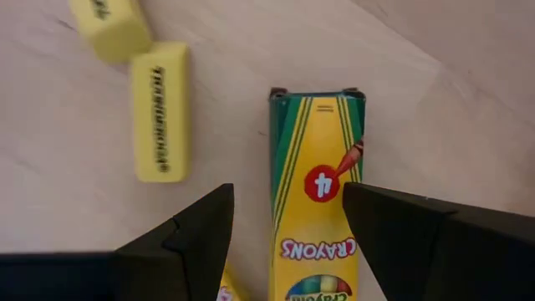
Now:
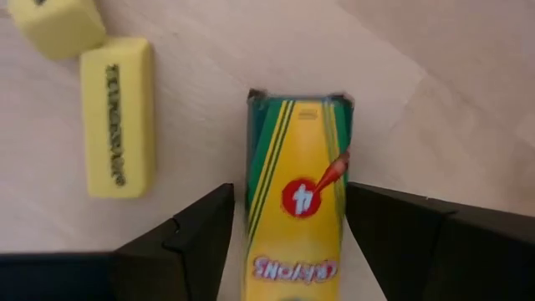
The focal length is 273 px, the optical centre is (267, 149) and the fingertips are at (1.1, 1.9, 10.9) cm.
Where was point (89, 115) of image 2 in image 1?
[138, 112]
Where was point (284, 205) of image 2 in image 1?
[306, 190]
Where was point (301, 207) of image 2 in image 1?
[322, 191]
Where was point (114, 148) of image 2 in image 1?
[159, 140]
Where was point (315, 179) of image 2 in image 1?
[333, 166]
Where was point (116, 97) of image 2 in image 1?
[160, 96]
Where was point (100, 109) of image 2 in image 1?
[147, 106]
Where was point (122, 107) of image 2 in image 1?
[166, 105]
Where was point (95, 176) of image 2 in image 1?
[143, 163]
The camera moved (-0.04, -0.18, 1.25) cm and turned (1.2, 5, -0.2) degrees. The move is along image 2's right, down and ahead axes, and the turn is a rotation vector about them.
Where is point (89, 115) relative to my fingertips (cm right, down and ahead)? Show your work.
Match in image 1: (138, 112)
Lens distortion: small, but there's too little parallax to triangulate reliably
Estimated depth ≈ 9.1 cm
Right of the camera = (x - centre x) · depth / focal length = (89 - 267) · 9.1 / 273 = -5.9 cm
Down from the camera = (y - centre y) · depth / focal length = (115 - 149) · 9.1 / 273 = -1.1 cm
Offset = (right, down, depth) - fingertips = (-5.9, -1.1, 9.1) - (1.1, 1.9, 10.9) = (-7.0, -3.0, -1.8) cm
Between the fingers? no
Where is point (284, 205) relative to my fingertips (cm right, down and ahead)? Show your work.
Match in image 1: (306, 190)
Lens distortion: small, but there's too little parallax to triangulate reliably
Estimated depth ≈ 9.2 cm
Right of the camera = (x - centre x) · depth / focal length = (284 - 267) · 9.2 / 273 = 0.6 cm
Down from the camera = (y - centre y) · depth / focal length = (205 - 149) · 9.2 / 273 = 1.9 cm
Offset = (right, down, depth) - fingertips = (0.6, 1.9, 9.2) - (1.1, 1.9, 10.9) = (-0.5, 0.0, -1.7) cm
Between the fingers? yes
